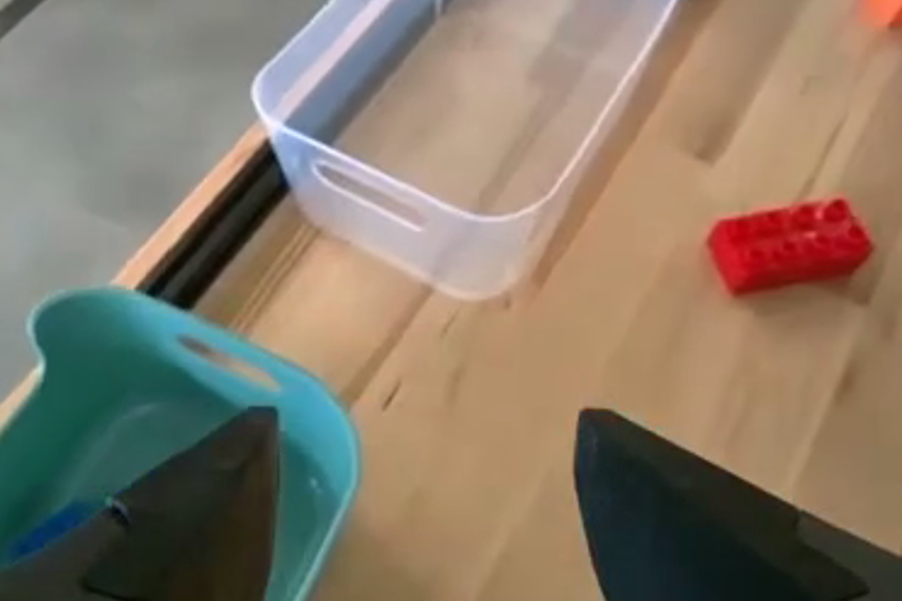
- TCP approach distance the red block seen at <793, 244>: 10.1 inches
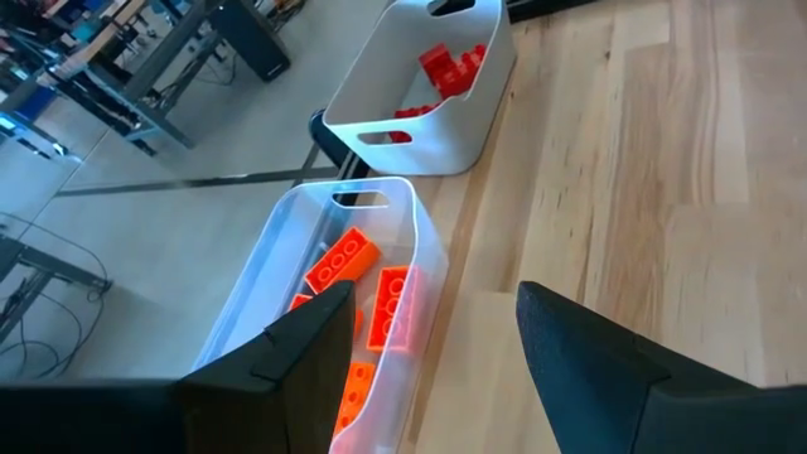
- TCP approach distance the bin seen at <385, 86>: 15.2 inches
